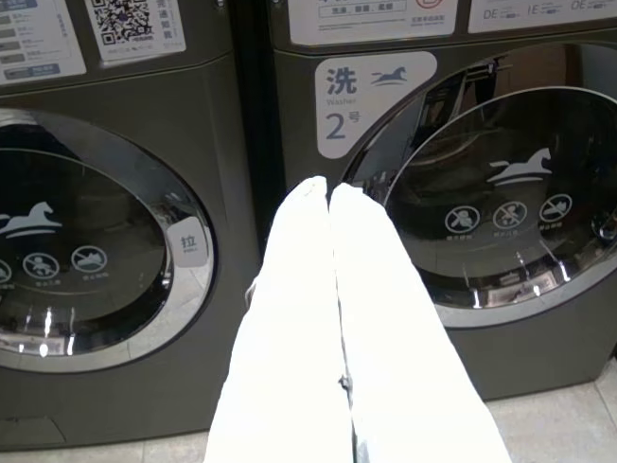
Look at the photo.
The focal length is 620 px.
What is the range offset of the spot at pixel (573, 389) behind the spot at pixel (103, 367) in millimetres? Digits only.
283
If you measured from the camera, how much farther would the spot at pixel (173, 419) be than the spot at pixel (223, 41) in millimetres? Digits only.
531
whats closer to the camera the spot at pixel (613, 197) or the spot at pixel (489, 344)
spot at pixel (613, 197)
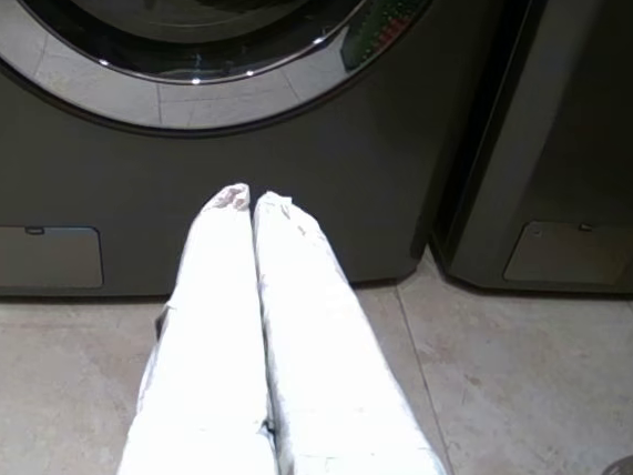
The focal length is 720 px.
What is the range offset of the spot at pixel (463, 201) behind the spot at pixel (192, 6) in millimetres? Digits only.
297
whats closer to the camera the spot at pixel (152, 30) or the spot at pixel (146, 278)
spot at pixel (152, 30)
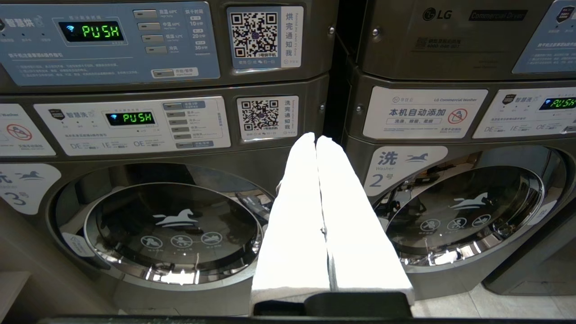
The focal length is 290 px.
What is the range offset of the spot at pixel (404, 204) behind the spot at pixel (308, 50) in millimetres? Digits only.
278
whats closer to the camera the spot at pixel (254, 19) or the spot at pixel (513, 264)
spot at pixel (254, 19)
